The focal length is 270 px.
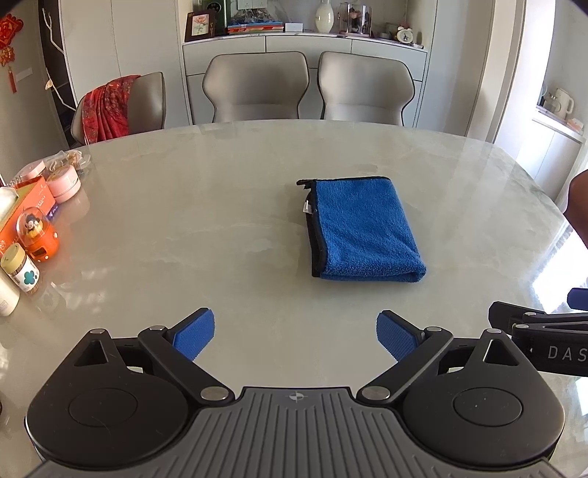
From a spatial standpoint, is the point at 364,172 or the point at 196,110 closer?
the point at 364,172

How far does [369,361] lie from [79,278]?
41.3 centimetres

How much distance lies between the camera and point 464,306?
0.301m

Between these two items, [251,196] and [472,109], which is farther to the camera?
[472,109]

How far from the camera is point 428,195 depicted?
1.516 feet

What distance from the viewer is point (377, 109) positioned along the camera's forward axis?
44.77 inches

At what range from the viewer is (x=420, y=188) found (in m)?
0.473

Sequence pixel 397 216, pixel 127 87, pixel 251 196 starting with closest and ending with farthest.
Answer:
1. pixel 397 216
2. pixel 251 196
3. pixel 127 87

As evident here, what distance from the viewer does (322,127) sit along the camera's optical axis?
2.130 ft

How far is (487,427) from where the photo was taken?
0.128 ft

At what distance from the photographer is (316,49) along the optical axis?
108.3cm

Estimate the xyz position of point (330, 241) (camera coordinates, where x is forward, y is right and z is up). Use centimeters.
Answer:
(33.9, 4.6, 0.7)

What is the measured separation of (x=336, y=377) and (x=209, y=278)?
0.191 metres

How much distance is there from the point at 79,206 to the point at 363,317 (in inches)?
22.36

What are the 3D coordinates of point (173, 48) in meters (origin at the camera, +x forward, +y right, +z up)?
(1.016, -0.607, 1.000)

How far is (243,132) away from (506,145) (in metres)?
1.476

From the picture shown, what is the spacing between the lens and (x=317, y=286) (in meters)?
0.325

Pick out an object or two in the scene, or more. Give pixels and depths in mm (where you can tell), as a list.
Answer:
- orange box [42, 197]
- blue towel [362, 229]: 356 mm
- marble table [183, 228]: 393 mm
